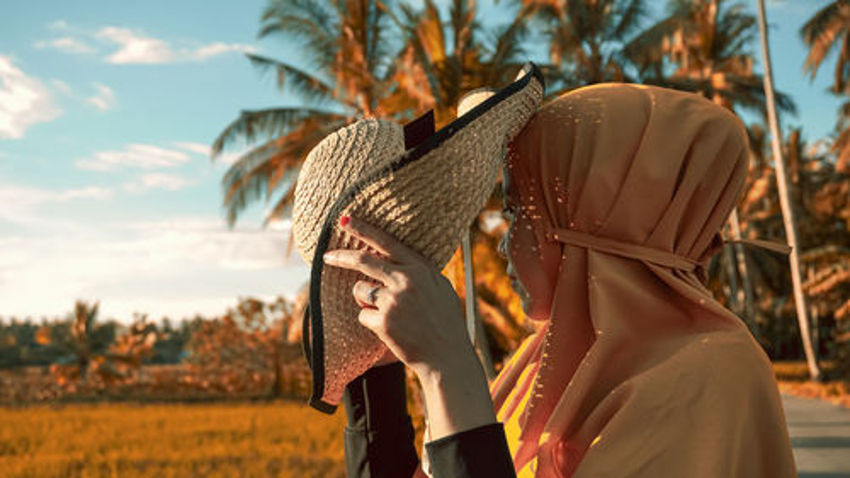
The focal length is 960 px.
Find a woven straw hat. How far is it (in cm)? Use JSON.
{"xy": [395, 203], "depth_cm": 83.7}
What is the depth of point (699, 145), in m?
0.980
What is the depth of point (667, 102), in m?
0.993
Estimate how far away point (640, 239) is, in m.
0.954
